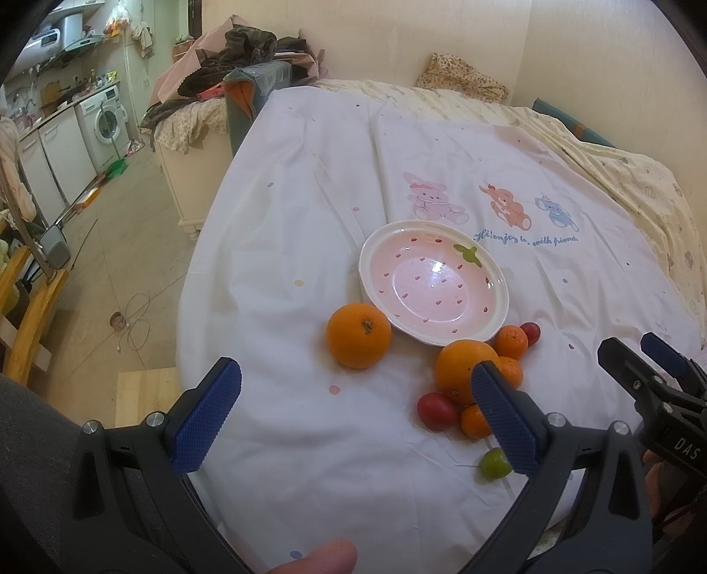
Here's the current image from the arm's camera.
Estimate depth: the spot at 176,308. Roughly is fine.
roughly 0.82 metres
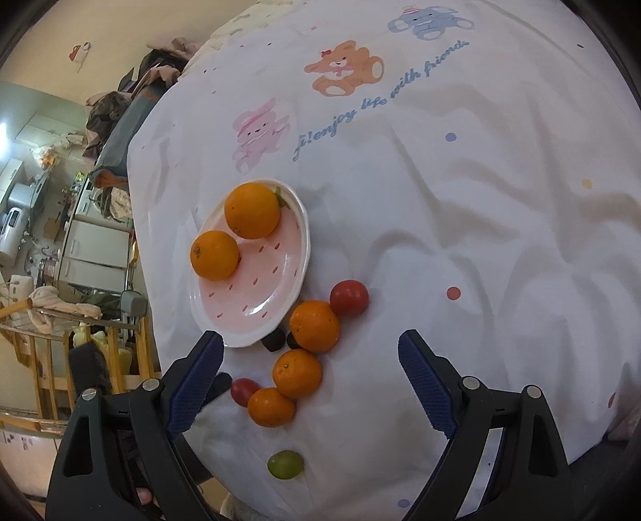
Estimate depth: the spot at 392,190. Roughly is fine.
roughly 0.20 metres
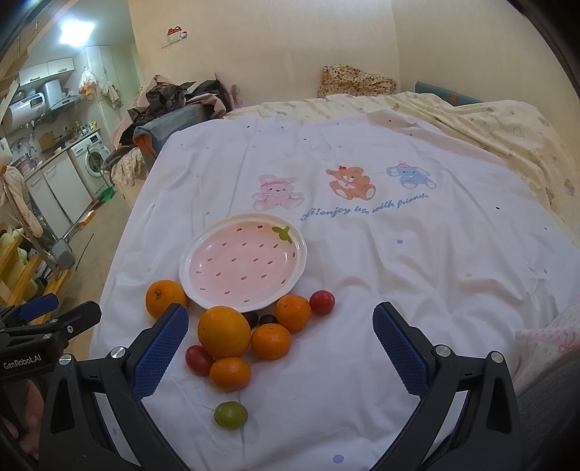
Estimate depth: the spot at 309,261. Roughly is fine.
roughly 0.33 metres
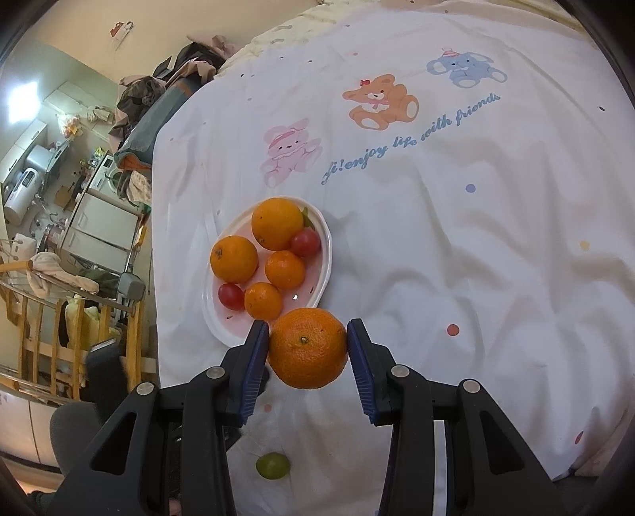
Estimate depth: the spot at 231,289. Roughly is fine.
roughly 0.29 metres
